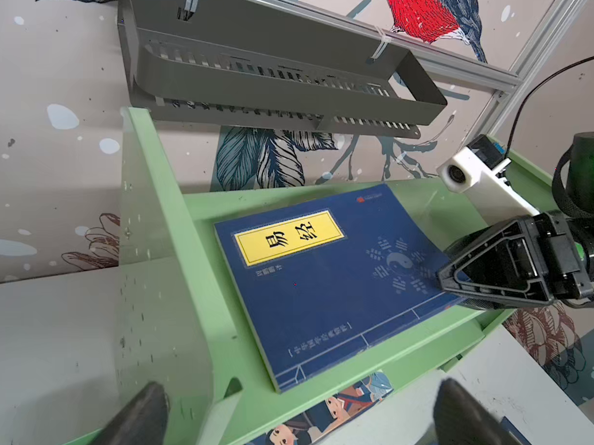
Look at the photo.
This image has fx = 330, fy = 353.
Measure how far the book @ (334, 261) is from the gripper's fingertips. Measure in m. Approx. 0.182 m.
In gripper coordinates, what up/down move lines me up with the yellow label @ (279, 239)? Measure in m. Down by 0.058 m.
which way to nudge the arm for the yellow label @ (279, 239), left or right Left.
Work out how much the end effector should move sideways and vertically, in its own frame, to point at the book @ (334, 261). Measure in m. Right by 0.033 m, down by 0.073 m.
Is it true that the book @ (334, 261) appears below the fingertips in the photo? No.
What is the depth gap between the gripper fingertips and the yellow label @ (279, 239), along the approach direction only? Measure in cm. Approx. 17.3 cm.
